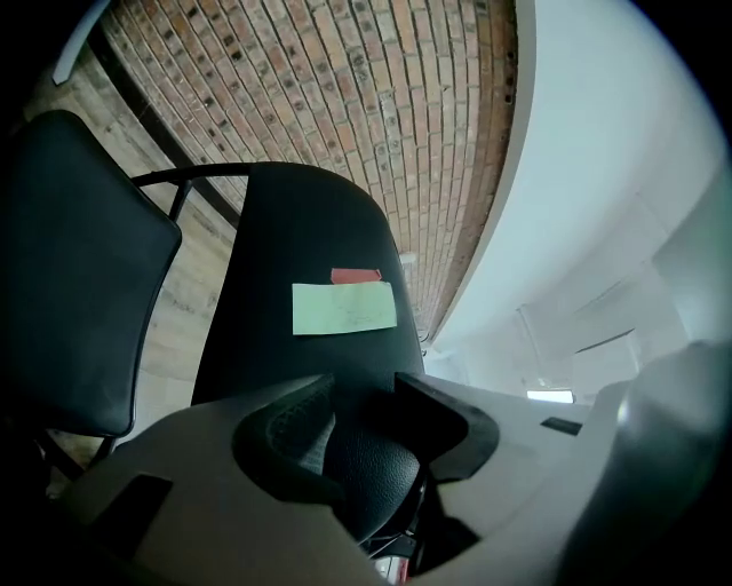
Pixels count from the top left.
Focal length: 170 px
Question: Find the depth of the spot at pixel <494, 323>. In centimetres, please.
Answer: 264.3 cm

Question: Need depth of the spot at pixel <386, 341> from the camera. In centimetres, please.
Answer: 11.2 cm

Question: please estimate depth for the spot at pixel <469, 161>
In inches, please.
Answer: 23.5 in

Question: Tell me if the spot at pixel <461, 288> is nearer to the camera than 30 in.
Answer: No

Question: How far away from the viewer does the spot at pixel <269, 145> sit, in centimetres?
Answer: 48.2 cm

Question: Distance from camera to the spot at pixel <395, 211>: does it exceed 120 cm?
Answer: No

